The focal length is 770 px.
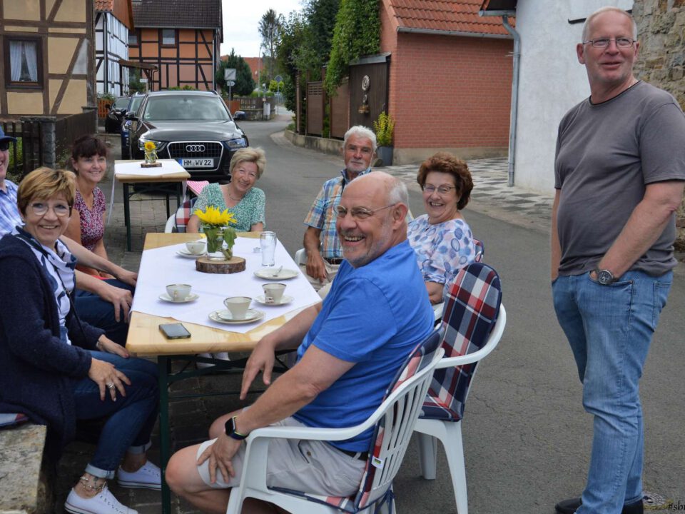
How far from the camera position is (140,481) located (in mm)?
3392

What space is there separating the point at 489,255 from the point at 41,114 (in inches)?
612

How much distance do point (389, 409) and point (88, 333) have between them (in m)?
1.79

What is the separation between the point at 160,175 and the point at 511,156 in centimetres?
853

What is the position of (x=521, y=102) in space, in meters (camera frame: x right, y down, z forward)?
(3.48, -3.01, 15.00)

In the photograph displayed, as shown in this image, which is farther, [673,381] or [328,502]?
[673,381]

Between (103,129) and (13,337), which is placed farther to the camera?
(103,129)

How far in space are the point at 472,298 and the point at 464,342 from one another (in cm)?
19

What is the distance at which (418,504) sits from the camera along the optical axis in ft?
11.1

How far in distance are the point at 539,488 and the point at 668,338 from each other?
2.82 meters

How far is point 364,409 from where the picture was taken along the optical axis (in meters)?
2.44

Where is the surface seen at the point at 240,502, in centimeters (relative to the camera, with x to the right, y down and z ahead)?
(-32, 78, 243)

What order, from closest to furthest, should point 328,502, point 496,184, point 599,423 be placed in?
point 328,502, point 599,423, point 496,184

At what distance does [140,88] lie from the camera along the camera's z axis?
3922cm

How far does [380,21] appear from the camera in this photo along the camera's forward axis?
1991cm

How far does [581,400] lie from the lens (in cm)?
464

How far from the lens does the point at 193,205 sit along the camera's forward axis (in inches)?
232

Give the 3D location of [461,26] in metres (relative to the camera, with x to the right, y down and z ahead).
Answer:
(2.99, -5.81, 19.37)

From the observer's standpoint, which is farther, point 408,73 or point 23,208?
point 408,73

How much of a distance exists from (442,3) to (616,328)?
18.1 metres

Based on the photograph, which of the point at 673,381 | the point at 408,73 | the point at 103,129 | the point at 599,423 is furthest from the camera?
the point at 103,129

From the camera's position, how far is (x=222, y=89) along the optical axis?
50019 mm

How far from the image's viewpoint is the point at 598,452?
2.82 meters
